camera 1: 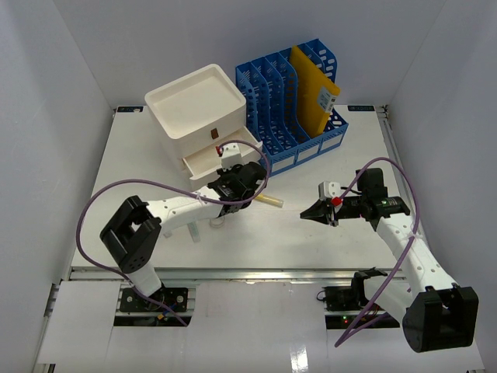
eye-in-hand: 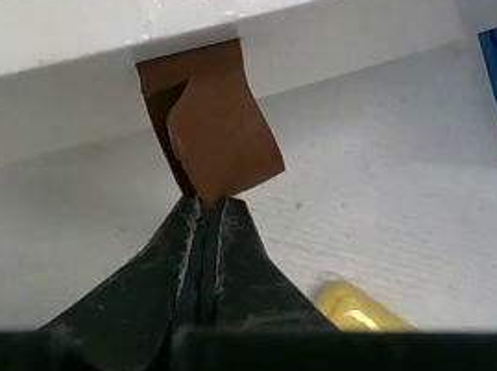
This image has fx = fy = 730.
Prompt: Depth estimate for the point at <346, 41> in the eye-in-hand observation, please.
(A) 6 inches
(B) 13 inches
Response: (A) 6 inches

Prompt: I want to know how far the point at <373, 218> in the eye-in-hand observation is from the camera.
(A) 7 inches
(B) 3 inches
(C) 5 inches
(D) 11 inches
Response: (D) 11 inches

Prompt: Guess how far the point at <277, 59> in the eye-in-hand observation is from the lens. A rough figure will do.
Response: 6 inches

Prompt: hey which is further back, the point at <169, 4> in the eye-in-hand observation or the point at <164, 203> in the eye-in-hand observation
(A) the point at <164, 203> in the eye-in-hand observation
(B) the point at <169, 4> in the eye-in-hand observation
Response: (A) the point at <164, 203> in the eye-in-hand observation

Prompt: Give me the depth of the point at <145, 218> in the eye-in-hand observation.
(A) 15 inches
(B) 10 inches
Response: (B) 10 inches

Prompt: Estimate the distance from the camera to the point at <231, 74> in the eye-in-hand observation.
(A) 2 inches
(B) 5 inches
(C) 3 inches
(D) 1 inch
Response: (B) 5 inches

